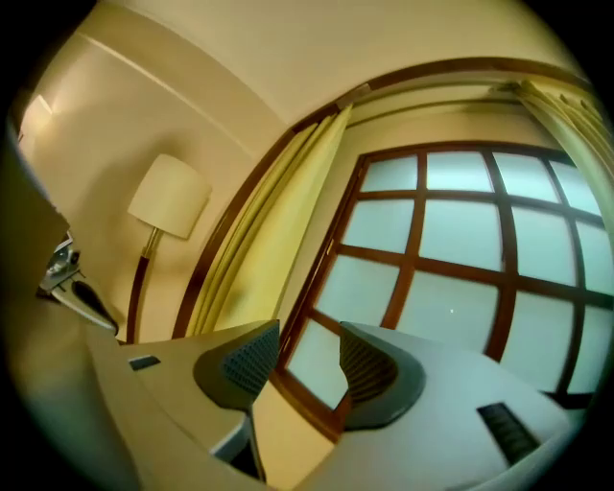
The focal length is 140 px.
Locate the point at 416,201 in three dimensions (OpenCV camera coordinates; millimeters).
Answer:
(364, -150, 403)

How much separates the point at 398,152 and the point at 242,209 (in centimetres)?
80.5

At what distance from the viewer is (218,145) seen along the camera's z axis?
1011 mm

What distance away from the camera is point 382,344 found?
5.6 cm

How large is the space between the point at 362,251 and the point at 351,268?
6.8 centimetres

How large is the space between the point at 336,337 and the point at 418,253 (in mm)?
342

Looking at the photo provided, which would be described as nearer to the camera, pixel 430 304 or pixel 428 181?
pixel 430 304

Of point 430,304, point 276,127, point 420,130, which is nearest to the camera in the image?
point 430,304

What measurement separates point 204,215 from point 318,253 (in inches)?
37.31

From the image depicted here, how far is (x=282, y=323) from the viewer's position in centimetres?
52.1

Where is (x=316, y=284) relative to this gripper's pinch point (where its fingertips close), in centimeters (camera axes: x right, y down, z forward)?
(3.8, 8.5, 41.1)

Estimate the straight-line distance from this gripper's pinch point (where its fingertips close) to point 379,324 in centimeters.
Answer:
34.0

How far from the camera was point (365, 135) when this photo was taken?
756 mm

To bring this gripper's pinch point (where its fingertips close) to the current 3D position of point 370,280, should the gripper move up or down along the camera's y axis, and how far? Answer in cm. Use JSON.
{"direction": "down", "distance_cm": 4.9}

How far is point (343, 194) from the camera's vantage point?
631mm

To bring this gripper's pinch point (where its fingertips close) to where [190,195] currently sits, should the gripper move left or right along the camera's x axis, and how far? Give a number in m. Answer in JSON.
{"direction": "left", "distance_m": 0.651}

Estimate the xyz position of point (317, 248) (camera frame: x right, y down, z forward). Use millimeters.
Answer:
(39, 9, 587)

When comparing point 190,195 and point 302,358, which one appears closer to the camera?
point 302,358

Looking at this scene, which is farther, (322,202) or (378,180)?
(322,202)

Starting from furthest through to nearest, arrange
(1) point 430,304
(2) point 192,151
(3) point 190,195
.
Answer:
(2) point 192,151 → (3) point 190,195 → (1) point 430,304

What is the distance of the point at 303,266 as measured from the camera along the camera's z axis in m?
0.588

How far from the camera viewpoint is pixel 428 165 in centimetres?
41.7

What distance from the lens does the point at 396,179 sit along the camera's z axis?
19.34 inches

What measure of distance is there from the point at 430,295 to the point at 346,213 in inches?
16.46

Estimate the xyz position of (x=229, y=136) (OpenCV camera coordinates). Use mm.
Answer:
(-724, -1026, 1057)

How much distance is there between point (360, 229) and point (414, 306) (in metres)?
0.310

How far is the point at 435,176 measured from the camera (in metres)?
0.385
